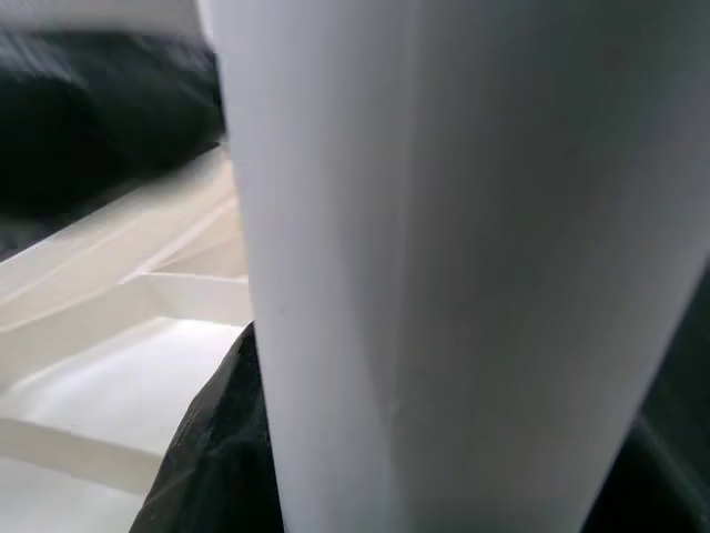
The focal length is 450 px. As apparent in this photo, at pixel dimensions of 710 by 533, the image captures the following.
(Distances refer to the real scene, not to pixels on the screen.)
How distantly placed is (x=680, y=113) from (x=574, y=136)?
1.0 cm

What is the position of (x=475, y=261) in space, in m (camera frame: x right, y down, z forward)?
(0.012, 0.000, 0.045)

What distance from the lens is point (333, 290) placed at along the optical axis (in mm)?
51

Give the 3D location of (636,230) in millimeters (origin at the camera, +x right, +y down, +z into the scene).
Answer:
(28, -3, 45)

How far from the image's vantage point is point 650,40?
0.123 feet

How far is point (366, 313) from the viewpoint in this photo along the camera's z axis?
5.0cm

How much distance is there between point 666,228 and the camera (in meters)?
0.046

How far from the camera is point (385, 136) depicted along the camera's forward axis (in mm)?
43

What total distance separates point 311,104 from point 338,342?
27mm

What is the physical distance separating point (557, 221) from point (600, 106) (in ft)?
0.035

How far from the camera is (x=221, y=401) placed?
0.062 meters

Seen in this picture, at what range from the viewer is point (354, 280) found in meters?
0.049

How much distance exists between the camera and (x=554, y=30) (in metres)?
0.037

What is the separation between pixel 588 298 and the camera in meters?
0.048

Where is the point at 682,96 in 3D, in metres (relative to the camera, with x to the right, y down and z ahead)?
(0.029, -0.015, 0.040)

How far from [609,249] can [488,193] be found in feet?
0.048

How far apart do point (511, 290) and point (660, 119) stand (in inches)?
0.80
